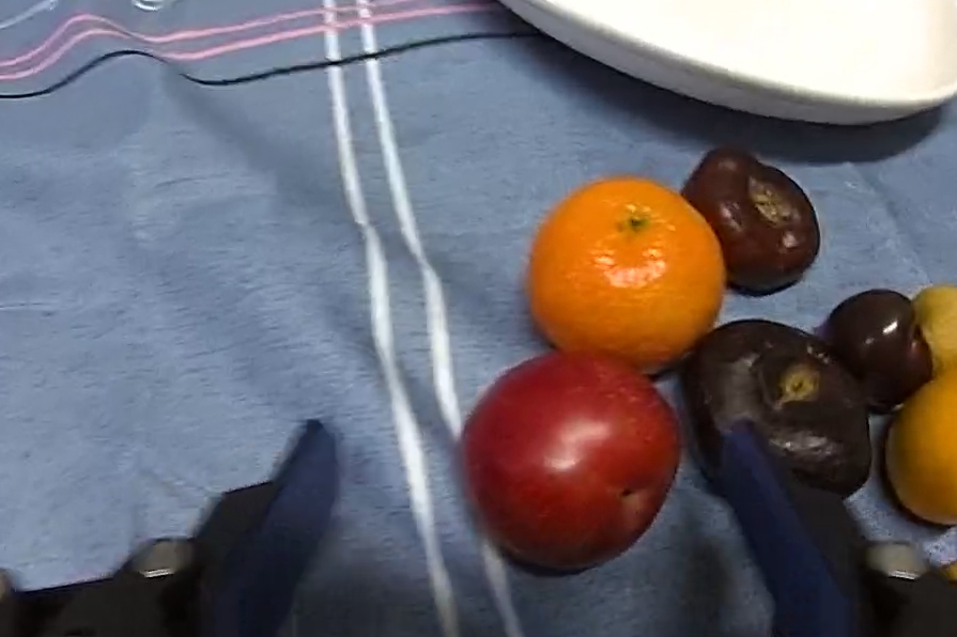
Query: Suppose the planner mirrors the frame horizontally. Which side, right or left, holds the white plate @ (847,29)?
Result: left
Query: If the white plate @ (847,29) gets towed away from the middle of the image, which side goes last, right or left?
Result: left
